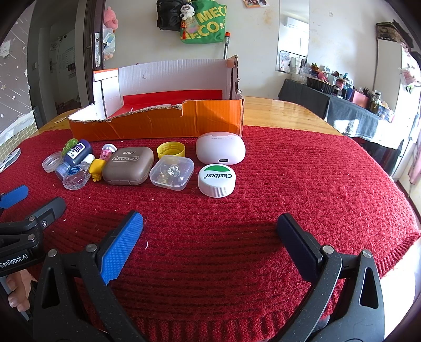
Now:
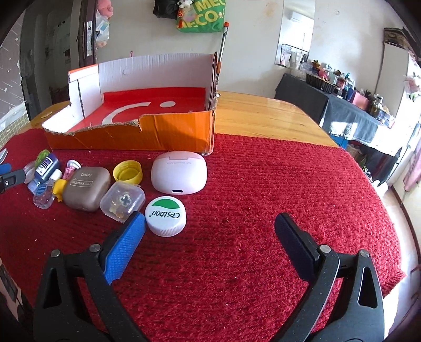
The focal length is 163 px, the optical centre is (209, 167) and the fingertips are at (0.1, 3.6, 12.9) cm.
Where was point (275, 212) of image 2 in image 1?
[304, 178]
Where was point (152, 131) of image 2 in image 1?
[192, 116]
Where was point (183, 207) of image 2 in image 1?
[232, 170]
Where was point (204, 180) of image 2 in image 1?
[244, 152]
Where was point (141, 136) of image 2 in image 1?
[180, 122]
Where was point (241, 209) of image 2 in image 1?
[276, 175]
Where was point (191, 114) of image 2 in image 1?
[226, 101]
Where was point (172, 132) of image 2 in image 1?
[210, 118]
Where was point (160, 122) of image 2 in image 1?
[200, 108]
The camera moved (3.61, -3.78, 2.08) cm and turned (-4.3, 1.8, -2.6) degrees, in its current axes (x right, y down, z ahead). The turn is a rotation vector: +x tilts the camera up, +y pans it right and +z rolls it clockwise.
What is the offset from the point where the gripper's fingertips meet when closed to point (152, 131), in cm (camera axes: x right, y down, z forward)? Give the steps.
Same point in image 1: (192, 116)
Lens distortion: small
Corrected for the turn = (192, 116) rotated by (4.3, -1.8, 2.6) degrees = (189, 101)
Parallax in x = 189 − 152 = 37 px
Pixels from centre = 189 − 209 = -20 px
Depth = (focal length × move right − pixels from centre × move ahead) ÷ parallax = (163 × 3.61 − (-20) × 2.08) ÷ 37 = (588.43 − (-41.6)) ÷ 37 = 630.03 ÷ 37 = 17.0 cm
Right of the camera ≈ -6.3 cm
Down from the camera ≈ -4.0 cm
Offset = (right, down, depth) − fingertips = (-6.3, -4.0, 17.0) − (0.1, 3.6, 12.9) = (-6.4, -7.6, 4.1) cm
Between the fingers? no
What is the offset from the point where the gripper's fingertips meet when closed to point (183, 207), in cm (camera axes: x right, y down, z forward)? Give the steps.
Same point in image 1: (232, 170)
Lens distortion: small
Corrected for the turn = (232, 170) rotated by (4.3, -1.8, 2.6) degrees = (227, 159)
Parallax in y = 159 − 207 = -48 px
Pixels from centre = 159 − 167 = -8 px
Depth = (focal length × move down − pixels from centre × move ahead) ÷ parallax = (163 × (-3.78) − (-8) × 2.08) ÷ (-48) = (-616.14 − (-16.64)) ÷ (-48) = -599.5 ÷ (-48) = 12.5 cm
Right of the camera = (x − centre x) × depth ÷ focal length = (183 − 209) × 12.5 ÷ 163 = -2.0 cm
Down from the camera = (y − centre y) × depth ÷ focal length = (207 − 167) × 12.5 ÷ 163 = 3.1 cm
Offset = (right, down, depth) − fingertips = (-2.0, 3.1, 12.5) − (0.1, 3.6, 12.9) = (-2.1, -0.5, -0.4) cm
Between the fingers? maybe
